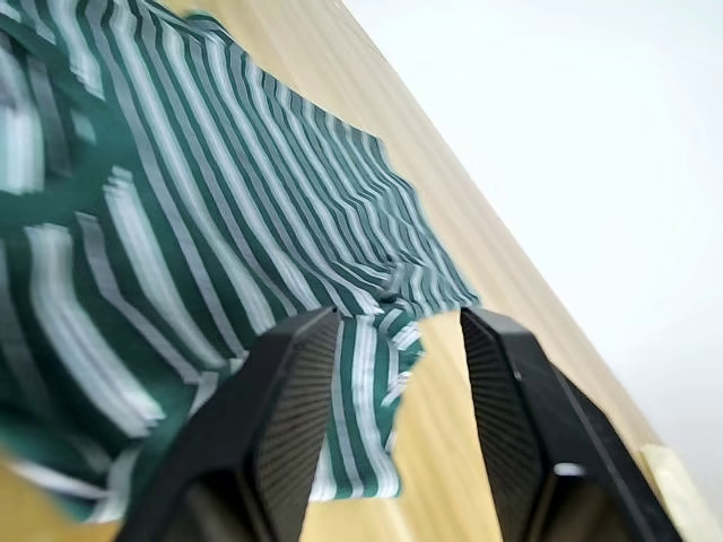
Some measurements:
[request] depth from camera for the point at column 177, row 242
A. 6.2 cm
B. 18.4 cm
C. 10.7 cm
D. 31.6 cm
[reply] B
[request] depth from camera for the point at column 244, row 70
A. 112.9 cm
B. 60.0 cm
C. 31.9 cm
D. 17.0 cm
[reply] C
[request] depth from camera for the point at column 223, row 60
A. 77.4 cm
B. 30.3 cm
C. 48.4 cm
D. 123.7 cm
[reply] B
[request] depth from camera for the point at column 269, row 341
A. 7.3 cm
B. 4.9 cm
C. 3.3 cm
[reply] A
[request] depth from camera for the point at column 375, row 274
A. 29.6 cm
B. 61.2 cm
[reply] A
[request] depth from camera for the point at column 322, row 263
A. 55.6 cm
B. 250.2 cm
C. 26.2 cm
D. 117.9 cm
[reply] C
